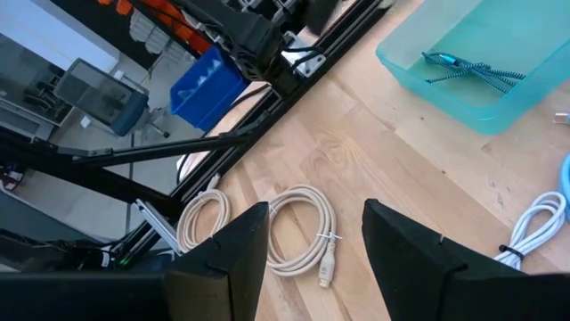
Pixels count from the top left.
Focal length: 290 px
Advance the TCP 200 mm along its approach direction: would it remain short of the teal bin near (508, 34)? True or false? True.
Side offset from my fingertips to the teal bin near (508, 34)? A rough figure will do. 27 cm to the right.
